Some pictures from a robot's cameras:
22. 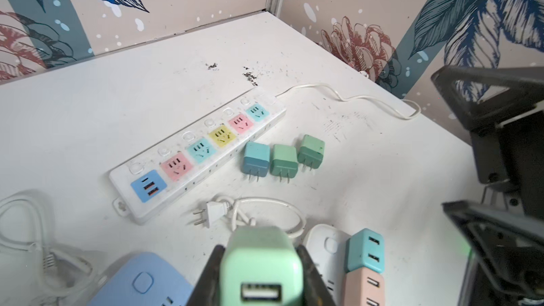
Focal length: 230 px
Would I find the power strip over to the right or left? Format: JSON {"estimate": "left"}
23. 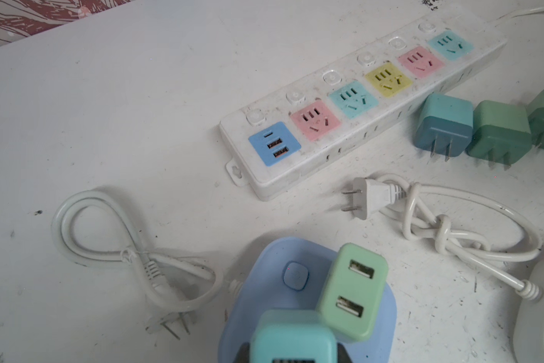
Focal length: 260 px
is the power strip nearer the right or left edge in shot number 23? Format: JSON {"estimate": "right"}
